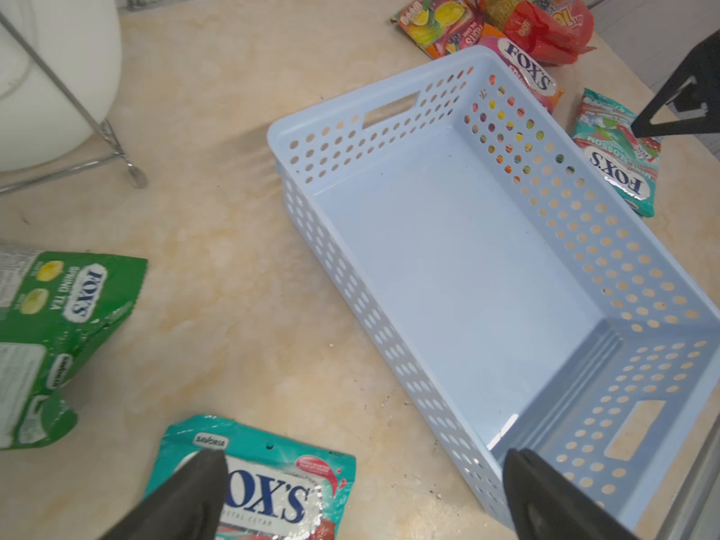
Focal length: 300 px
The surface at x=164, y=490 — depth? 0.069 m
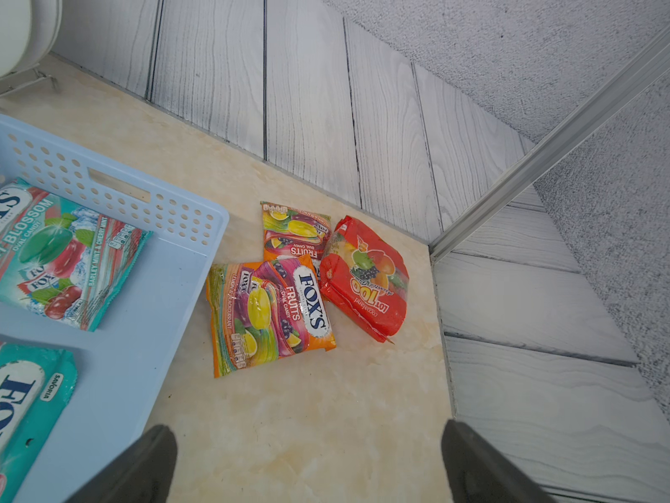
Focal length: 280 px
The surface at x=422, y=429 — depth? 0.389 m
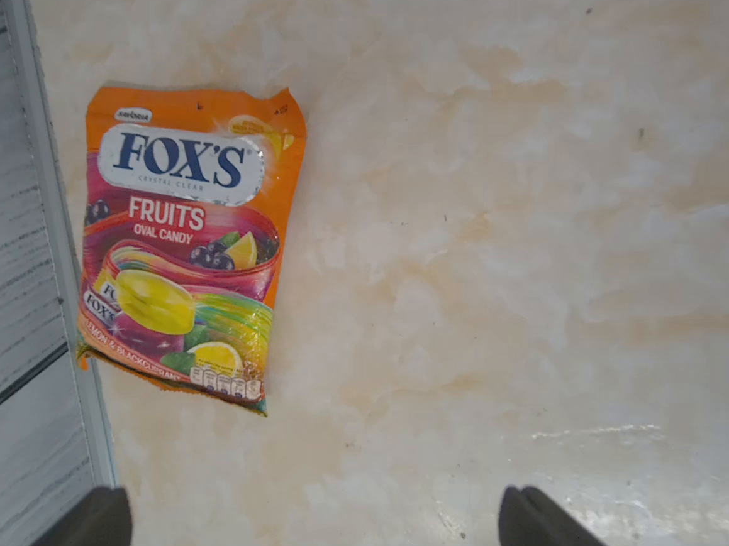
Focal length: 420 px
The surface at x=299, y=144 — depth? 0.209 m
